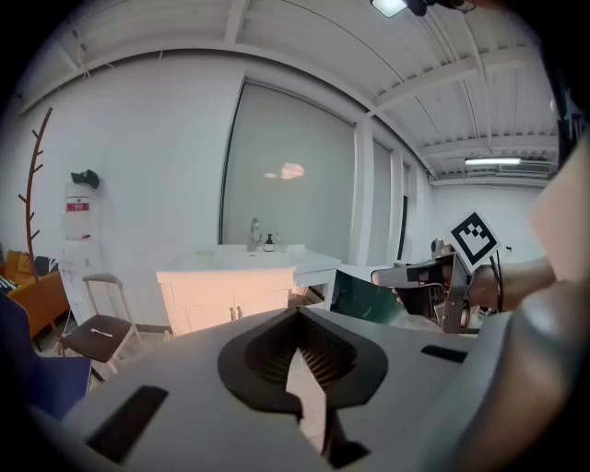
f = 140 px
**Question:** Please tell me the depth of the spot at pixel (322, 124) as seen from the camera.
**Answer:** 1.44 m.

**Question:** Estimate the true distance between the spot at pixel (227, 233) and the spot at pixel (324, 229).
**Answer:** 1.04 m.

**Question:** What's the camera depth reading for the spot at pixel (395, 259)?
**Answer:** 2.10 m.

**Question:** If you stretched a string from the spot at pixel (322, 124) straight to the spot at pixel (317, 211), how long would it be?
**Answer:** 1.11 m.

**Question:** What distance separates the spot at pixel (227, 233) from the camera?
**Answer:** 1.15 m.

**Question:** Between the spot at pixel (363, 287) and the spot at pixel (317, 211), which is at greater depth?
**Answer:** The spot at pixel (317, 211).

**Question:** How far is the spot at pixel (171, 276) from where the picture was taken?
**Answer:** 0.47 m.

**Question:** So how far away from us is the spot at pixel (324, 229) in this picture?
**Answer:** 1.60 m.

